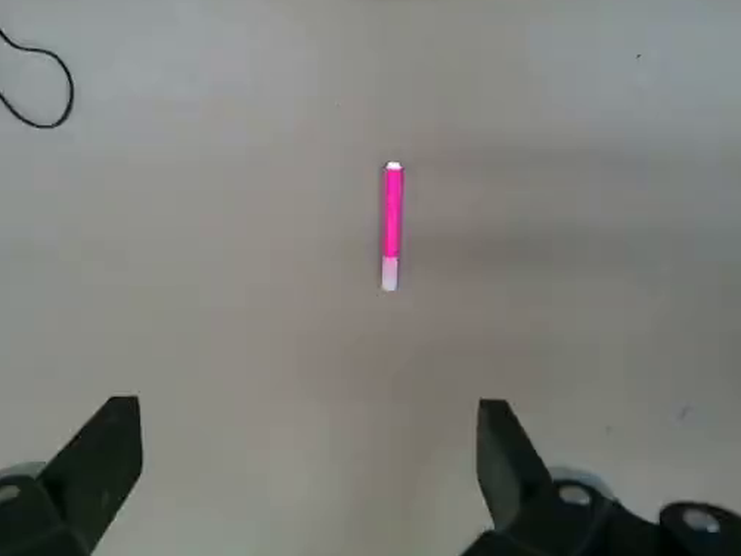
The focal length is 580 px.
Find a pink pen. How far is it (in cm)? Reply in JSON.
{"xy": [390, 226], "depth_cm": 58.5}
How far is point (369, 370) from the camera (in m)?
0.627
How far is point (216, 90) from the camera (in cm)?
56.6
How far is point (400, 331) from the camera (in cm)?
61.7
